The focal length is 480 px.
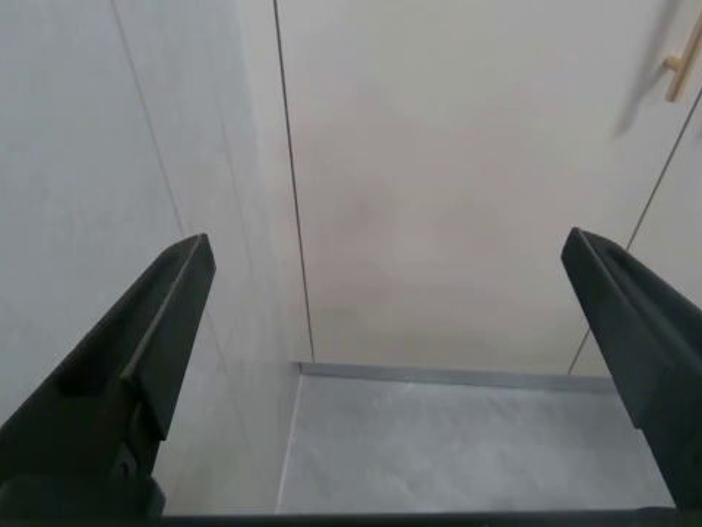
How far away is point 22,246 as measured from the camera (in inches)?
7.24

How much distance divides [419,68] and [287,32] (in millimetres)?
119

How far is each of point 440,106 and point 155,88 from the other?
26.8 cm

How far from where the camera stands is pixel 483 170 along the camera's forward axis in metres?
0.499

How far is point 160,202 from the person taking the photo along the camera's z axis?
293 mm

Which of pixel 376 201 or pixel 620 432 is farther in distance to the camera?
pixel 620 432

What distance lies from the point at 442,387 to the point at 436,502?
0.178 meters

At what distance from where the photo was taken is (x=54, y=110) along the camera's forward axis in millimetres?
197

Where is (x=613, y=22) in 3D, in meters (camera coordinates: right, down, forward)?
(0.218, -0.200, 0.395)

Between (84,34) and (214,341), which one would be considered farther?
(214,341)

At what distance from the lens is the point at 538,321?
65.6cm

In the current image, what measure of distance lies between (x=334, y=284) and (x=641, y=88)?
39.7 centimetres

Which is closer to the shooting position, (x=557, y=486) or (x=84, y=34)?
(x=84, y=34)

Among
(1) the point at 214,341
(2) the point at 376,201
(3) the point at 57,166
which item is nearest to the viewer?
(3) the point at 57,166

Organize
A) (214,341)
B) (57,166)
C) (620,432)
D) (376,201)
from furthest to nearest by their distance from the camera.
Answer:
(620,432) → (376,201) → (214,341) → (57,166)

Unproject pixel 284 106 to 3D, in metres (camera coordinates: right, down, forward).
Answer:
(-0.065, -0.151, 0.462)

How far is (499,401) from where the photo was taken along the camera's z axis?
751 millimetres

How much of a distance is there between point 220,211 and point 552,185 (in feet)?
1.125

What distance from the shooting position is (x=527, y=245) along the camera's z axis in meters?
0.564

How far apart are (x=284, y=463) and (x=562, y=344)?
432 mm

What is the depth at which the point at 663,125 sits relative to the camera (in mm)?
453

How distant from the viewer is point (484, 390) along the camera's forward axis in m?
0.762

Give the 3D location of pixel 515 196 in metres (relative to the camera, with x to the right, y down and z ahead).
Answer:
(0.178, -0.072, 0.519)
